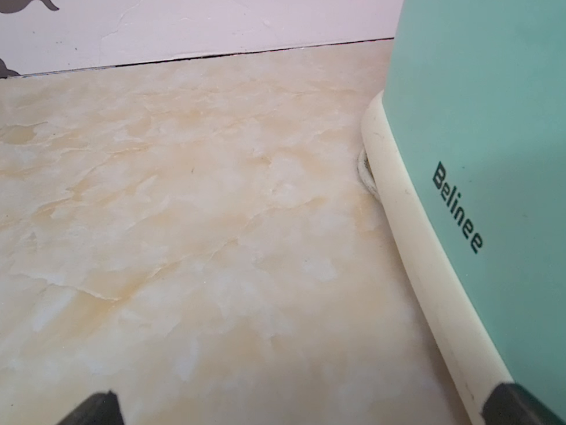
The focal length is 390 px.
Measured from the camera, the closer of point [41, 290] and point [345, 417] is point [345, 417].
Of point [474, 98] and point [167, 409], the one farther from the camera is point [167, 409].
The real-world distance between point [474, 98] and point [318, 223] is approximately 0.126 meters.
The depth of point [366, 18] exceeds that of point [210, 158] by 0.169 meters.
